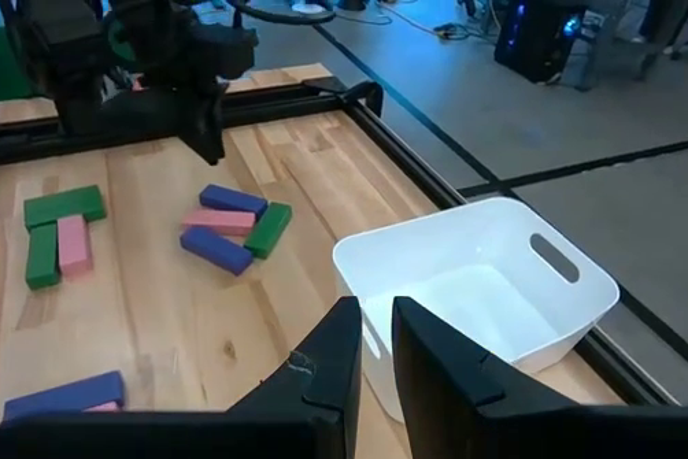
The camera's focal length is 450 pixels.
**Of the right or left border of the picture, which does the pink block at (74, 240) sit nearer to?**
left

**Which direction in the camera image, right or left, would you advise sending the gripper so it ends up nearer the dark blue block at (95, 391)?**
left

